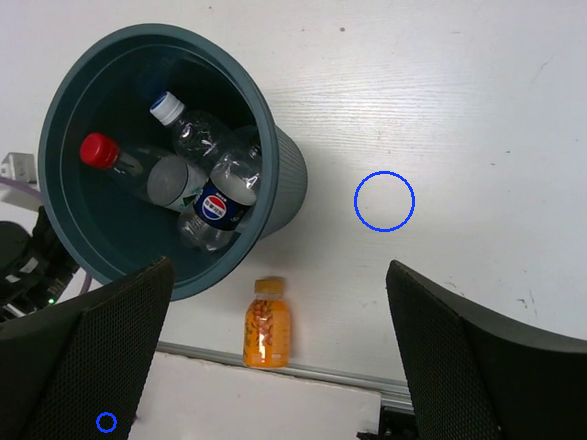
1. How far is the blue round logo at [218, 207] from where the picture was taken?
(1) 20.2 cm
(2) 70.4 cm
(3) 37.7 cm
(3) 37.7 cm
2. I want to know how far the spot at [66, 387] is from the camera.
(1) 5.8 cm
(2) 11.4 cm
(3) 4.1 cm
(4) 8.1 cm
(4) 8.1 cm
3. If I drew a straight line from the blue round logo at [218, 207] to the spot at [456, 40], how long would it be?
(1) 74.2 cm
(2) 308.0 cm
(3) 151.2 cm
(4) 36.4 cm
(4) 36.4 cm
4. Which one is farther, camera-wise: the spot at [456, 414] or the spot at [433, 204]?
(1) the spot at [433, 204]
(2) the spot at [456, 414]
(1) the spot at [433, 204]
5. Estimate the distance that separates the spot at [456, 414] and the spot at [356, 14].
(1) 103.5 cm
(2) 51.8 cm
(2) 51.8 cm
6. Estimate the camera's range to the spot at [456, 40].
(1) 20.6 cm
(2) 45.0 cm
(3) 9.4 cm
(2) 45.0 cm
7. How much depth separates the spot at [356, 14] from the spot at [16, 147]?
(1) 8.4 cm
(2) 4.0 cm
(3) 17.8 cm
(3) 17.8 cm
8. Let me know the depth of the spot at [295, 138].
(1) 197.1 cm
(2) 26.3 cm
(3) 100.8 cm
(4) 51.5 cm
(4) 51.5 cm
